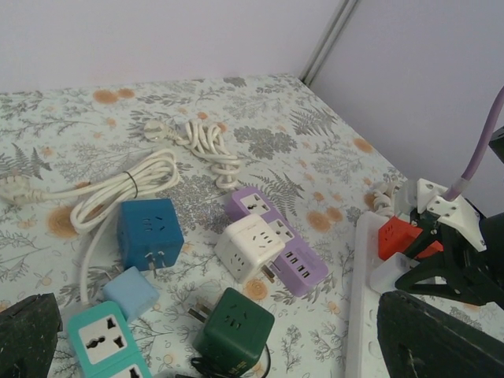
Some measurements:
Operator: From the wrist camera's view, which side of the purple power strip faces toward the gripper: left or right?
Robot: left
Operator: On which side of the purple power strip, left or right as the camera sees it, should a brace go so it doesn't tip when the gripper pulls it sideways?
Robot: left
